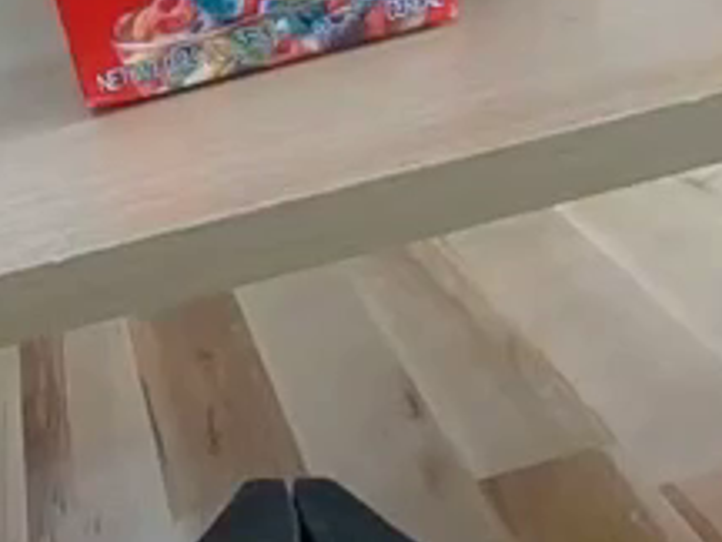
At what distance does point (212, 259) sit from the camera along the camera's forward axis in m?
0.155

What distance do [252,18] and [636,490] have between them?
0.178m

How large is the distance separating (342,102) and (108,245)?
5.4 centimetres

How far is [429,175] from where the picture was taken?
0.524ft

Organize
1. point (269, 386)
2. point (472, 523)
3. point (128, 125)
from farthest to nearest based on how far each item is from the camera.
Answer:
point (269, 386) → point (472, 523) → point (128, 125)

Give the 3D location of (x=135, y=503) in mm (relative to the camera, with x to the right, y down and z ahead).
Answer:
(-69, 71, 326)

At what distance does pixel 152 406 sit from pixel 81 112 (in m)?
0.186

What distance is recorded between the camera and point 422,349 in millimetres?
380

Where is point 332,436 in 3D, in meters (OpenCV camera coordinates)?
(-0.010, 0.052, 0.341)

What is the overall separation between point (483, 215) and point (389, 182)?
0.62 inches

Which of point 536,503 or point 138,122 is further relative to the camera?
point 536,503

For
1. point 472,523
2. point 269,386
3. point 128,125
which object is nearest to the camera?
point 128,125

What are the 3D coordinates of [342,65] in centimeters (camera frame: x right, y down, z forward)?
(-0.4, -3.7, 20.1)

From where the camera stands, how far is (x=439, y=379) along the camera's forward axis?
363 mm

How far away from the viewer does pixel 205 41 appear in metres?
0.196

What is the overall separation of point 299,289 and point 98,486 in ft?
0.404

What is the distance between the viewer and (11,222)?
161mm

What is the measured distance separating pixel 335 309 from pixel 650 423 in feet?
0.409

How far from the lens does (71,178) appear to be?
0.174 metres

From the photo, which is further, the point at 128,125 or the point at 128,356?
the point at 128,356

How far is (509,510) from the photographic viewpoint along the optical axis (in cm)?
30.5

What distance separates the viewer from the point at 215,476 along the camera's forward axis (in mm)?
331

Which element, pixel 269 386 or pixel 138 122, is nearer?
pixel 138 122
